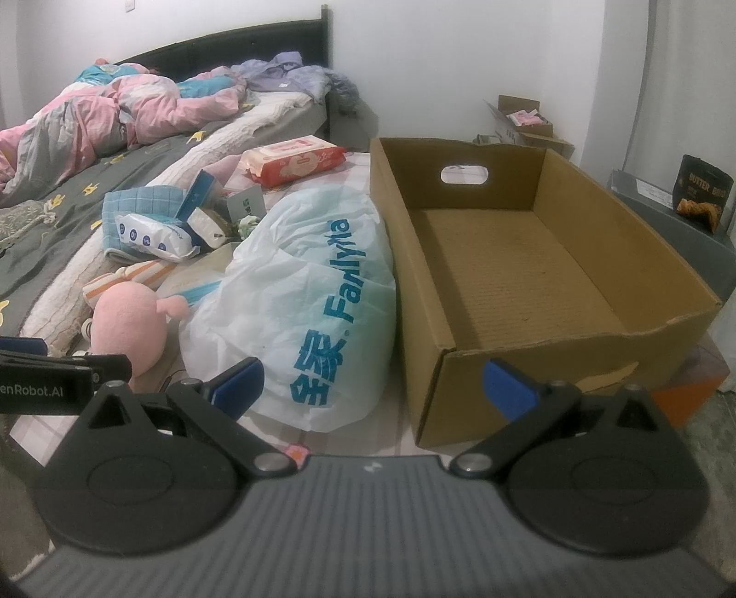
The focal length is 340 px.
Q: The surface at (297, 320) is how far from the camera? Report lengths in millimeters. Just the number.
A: 227
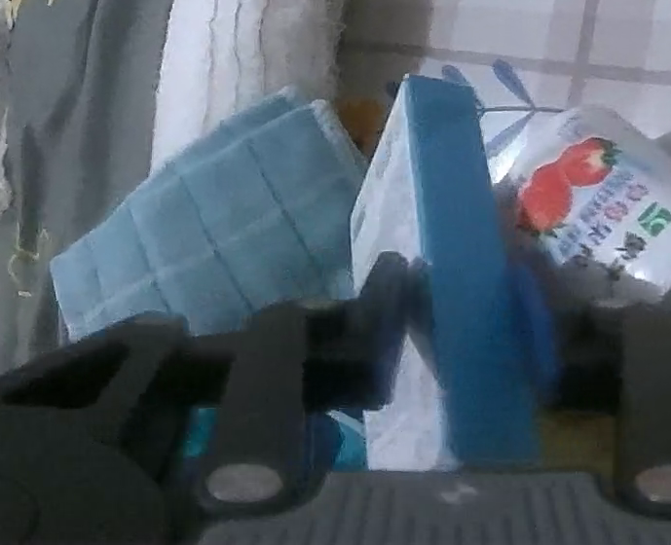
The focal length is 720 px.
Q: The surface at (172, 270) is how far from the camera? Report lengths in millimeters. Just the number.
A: 249
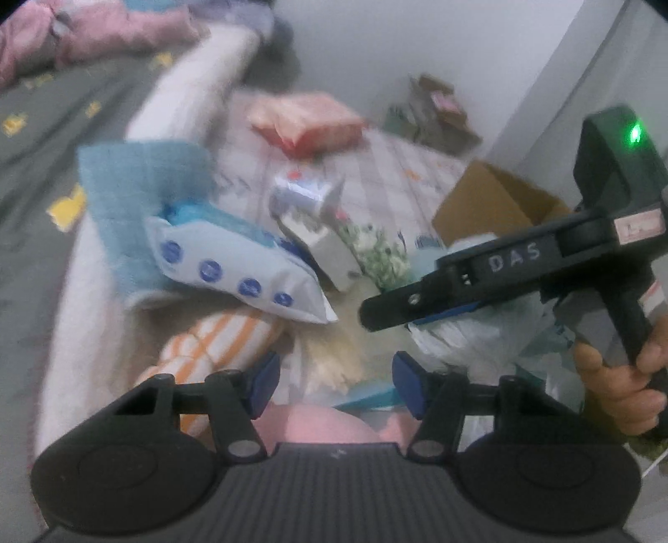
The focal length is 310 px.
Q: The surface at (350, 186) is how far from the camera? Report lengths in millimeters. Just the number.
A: 399
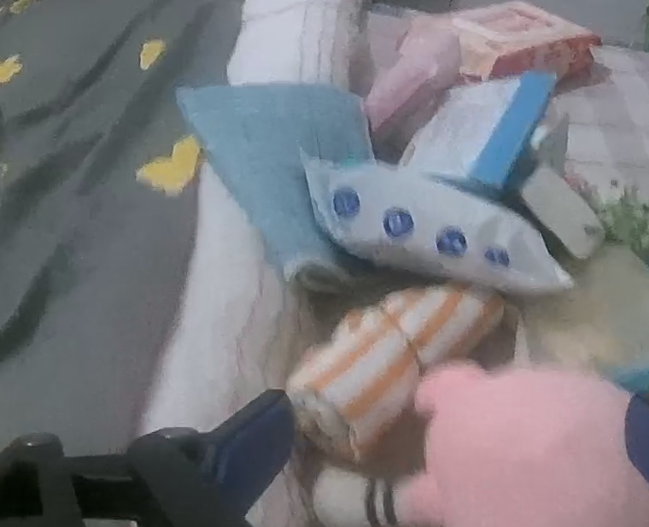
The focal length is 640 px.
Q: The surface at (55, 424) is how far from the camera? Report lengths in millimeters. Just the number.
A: 205
